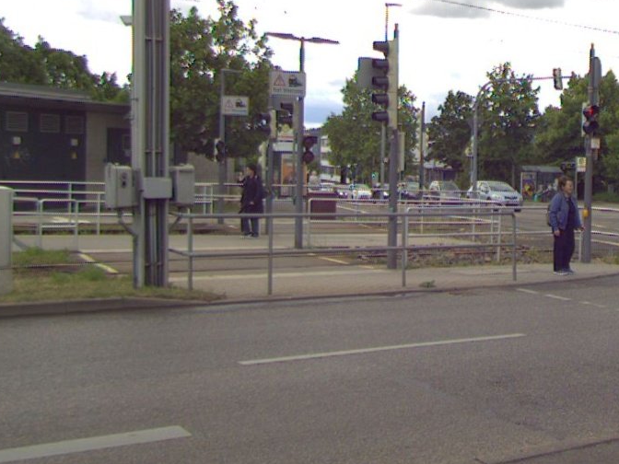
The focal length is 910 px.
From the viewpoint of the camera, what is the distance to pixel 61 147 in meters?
32.1

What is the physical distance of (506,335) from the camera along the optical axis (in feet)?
27.7

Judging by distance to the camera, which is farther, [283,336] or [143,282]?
[143,282]

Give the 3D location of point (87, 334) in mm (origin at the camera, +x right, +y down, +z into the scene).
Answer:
(-1940, 871, 8517)

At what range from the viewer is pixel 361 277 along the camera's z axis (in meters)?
12.8

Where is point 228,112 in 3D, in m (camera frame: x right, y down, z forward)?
(-2.68, -3.94, 31.58)

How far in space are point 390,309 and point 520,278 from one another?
3.81 meters

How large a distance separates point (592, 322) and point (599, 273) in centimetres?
486

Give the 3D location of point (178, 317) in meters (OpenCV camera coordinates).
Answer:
(-1.30, 0.83, 9.57)

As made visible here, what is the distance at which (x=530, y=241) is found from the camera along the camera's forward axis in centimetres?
2002

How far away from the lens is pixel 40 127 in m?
31.3

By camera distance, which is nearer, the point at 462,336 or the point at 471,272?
the point at 462,336

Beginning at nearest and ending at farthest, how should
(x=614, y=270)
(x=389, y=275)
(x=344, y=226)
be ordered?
1. (x=389, y=275)
2. (x=614, y=270)
3. (x=344, y=226)

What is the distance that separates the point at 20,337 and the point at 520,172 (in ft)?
221

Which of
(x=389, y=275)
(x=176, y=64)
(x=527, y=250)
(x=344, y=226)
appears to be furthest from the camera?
(x=176, y=64)

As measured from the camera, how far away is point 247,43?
112 feet

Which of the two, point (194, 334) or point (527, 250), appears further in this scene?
point (527, 250)

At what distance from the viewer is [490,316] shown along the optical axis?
31.6 feet

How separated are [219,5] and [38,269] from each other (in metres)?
21.2

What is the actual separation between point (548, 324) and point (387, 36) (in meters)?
7.15

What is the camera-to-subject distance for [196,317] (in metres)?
9.52

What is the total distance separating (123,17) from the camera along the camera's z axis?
11.7 m

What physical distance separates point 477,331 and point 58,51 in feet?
183
